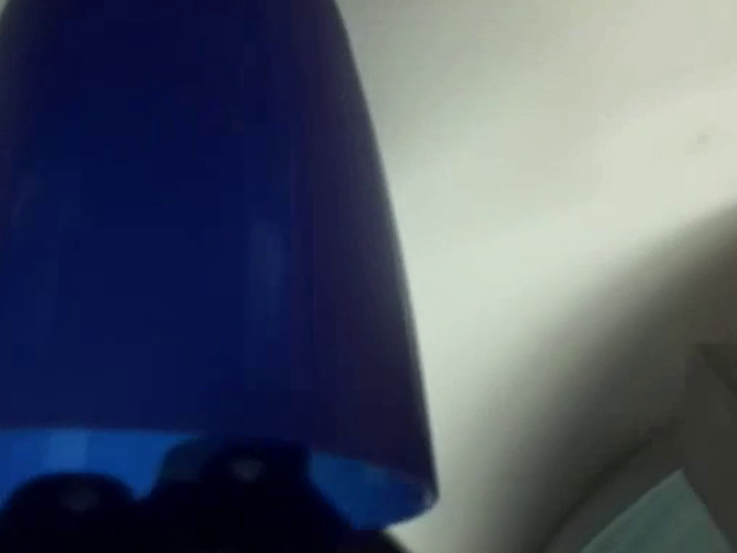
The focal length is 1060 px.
The estimated depth of the spot at pixel (87, 246) from the camera is 0.119 m.
Between the spot at pixel (552, 182) and the dark blue cup seen at (144, 192), the greater distance from the camera belongs to the spot at pixel (552, 182).
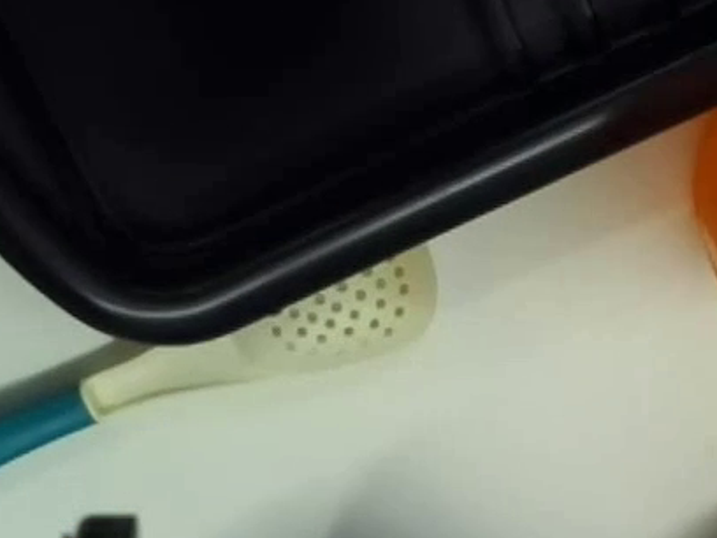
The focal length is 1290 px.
The estimated depth of the black tray seen at (245, 25) from the camera is 0.302 m.
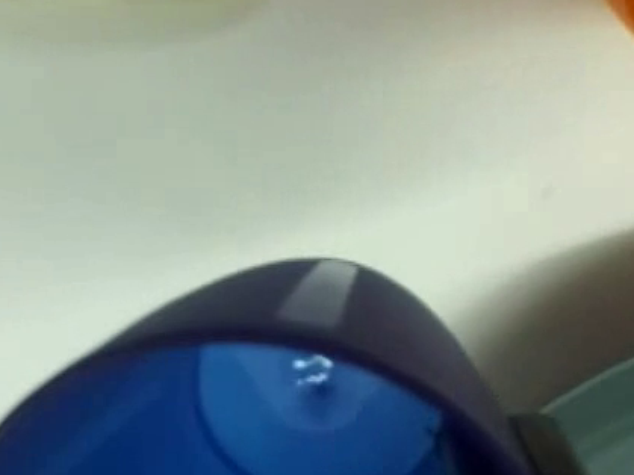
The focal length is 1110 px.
The estimated depth of the spot at pixel (93, 46) from the camera is 0.260 m.
